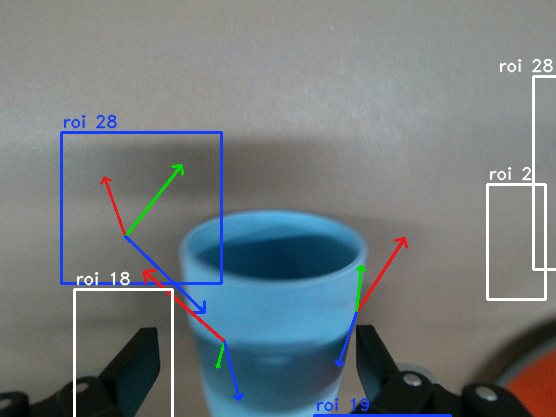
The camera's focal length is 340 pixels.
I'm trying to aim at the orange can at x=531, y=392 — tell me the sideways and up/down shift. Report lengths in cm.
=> Right 14.0 centimeters and down 3.5 centimeters
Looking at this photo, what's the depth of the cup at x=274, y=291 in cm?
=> 11.4 centimeters
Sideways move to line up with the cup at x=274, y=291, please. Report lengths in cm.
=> Right 0.8 centimeters
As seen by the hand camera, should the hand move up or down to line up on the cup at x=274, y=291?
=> Up
